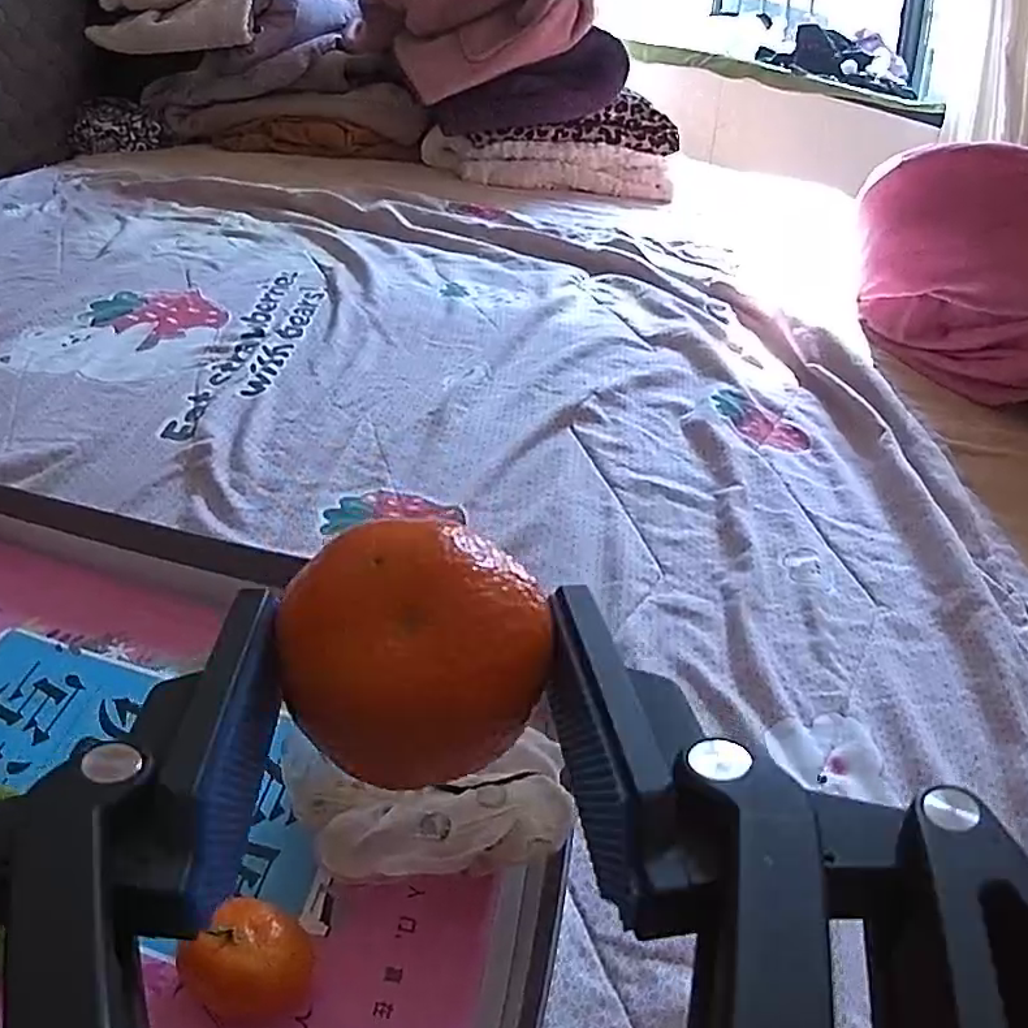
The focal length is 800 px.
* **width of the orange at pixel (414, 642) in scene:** 0.037 m
